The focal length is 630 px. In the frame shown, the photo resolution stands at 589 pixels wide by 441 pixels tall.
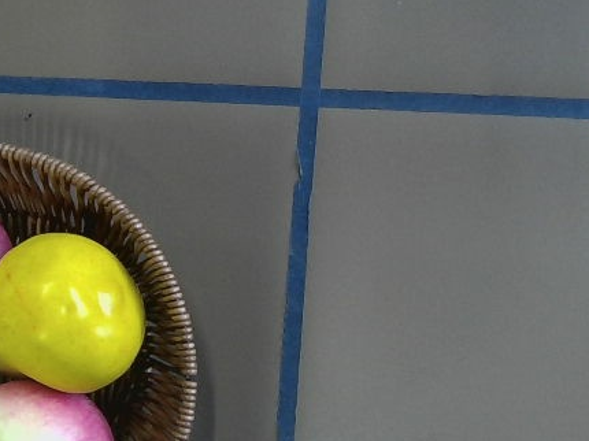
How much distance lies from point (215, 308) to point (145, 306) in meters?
0.040

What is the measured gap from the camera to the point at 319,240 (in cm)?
34.2

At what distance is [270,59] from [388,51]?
0.063 meters

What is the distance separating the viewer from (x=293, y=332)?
343 mm

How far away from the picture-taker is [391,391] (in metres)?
0.337

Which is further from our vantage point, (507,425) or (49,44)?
(49,44)

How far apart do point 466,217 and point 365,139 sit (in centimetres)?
6.7

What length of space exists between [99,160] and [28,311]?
0.110m

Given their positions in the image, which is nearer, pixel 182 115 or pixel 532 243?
pixel 532 243

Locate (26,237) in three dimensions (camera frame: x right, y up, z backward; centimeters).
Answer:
(-15.0, -1.0, -35.4)

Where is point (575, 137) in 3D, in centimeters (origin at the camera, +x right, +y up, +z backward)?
(14.4, 4.2, -32.5)

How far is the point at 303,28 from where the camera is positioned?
34.3 centimetres

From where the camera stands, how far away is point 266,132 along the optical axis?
346mm

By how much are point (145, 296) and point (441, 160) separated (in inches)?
6.67

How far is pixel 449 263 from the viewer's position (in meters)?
0.333

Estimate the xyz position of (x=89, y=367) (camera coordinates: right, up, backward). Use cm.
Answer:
(-9.2, -6.6, -28.3)

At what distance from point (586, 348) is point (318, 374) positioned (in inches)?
5.52

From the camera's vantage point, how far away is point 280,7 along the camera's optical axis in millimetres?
345

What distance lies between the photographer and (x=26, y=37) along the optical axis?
1.190ft

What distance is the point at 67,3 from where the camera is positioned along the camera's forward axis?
0.360 metres
